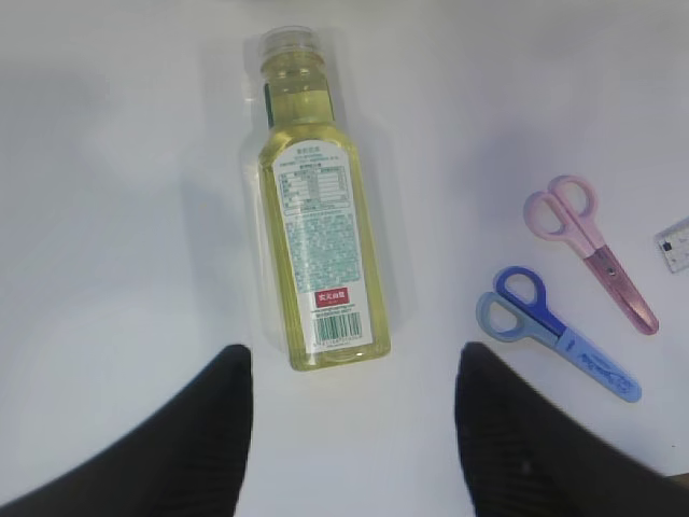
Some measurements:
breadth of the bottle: 0.06m
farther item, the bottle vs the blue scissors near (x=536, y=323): the blue scissors
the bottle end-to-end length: 0.20m
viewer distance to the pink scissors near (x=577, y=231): 0.37m
